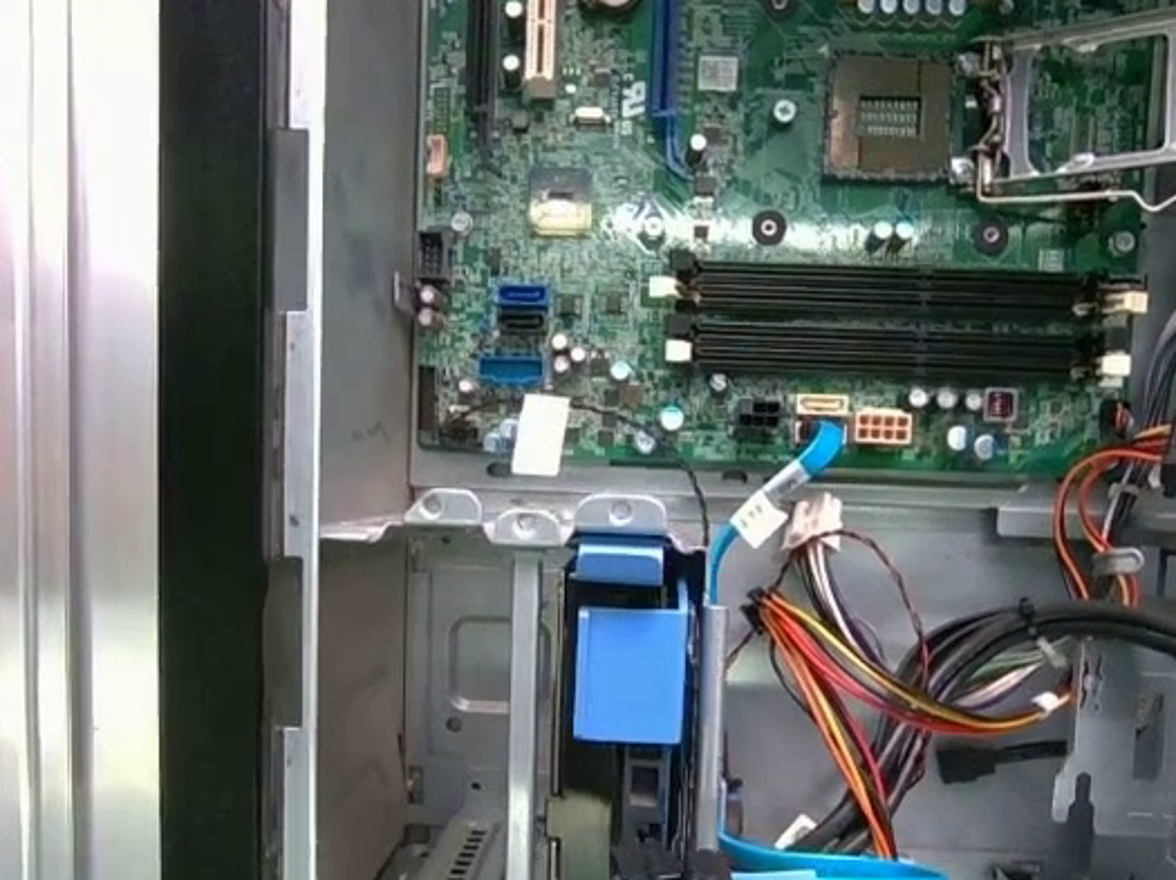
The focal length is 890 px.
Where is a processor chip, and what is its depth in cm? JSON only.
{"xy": [890, 106], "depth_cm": 29.6}
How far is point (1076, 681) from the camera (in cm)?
26.5
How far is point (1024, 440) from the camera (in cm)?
30.3
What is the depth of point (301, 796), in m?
0.17
